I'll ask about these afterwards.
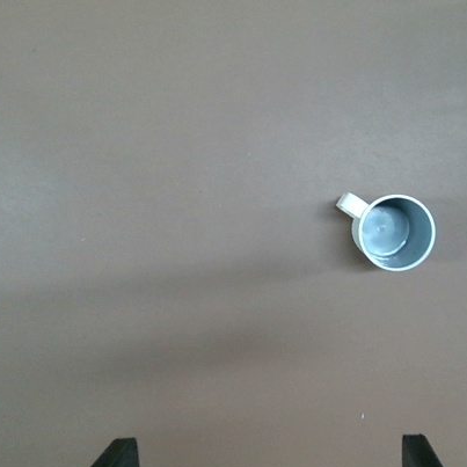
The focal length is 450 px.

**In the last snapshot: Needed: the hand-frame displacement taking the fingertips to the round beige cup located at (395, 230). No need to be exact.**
Right: 13 cm, up: 8 cm, forward: 41 cm

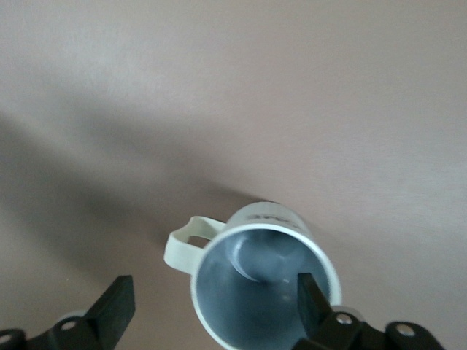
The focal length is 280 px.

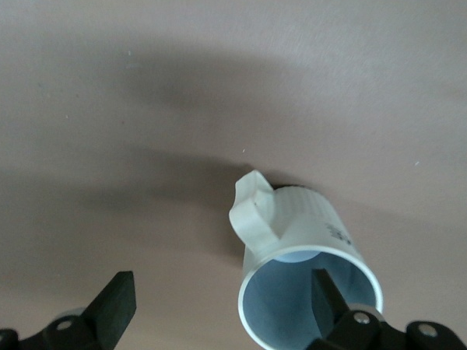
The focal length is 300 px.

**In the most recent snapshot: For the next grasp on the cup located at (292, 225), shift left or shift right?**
Right

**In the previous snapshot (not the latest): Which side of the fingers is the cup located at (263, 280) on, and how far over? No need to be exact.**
Right: 4 cm

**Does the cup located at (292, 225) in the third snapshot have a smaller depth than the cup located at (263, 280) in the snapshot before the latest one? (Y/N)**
Y

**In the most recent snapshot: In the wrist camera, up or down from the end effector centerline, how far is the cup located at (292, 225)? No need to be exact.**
Up: 2 cm

